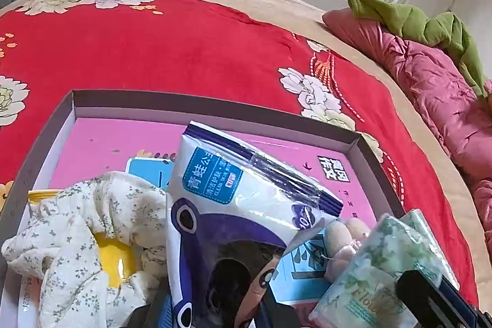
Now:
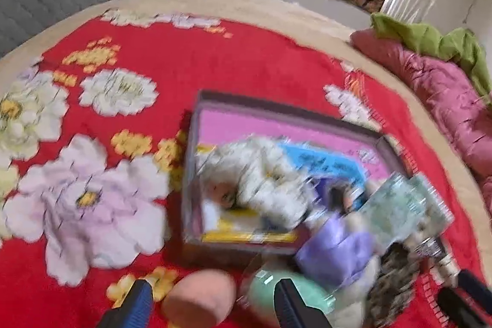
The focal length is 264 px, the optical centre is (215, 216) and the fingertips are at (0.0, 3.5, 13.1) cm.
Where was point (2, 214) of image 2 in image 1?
out of view
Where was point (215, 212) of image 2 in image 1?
[30, 324]
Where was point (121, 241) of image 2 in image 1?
out of view
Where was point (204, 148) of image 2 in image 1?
[41, 196]
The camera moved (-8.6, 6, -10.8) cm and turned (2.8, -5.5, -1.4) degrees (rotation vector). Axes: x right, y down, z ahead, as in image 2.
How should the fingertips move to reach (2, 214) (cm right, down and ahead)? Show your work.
Match in image 1: out of view, so can't triangulate
Depth ≈ 17.2 cm
Right of the camera ≈ -18.3 cm
Down from the camera ≈ -0.2 cm
Offset = (right, down, depth) - fingertips = (-18.3, -0.2, 17.2) - (0.0, 3.5, 13.1) = (-18.3, -3.7, 4.1) cm
Between the fingers? no
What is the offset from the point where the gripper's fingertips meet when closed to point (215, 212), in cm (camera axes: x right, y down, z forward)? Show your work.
Match in image 1: (30, 324)
Lens distortion: too large to triangulate
Depth ≈ 21.6 cm
Right of the camera = (x - centre x) × depth / focal length = (215 - 215) × 21.6 / 264 = 0.0 cm
Down from the camera = (y - centre y) × depth / focal length = (212 - 216) × 21.6 / 264 = -0.3 cm
Offset = (right, down, depth) - fingertips = (0.0, -0.3, 21.6) - (0.0, 3.5, 13.1) = (0.0, -3.8, 8.5) cm
Between the fingers? no
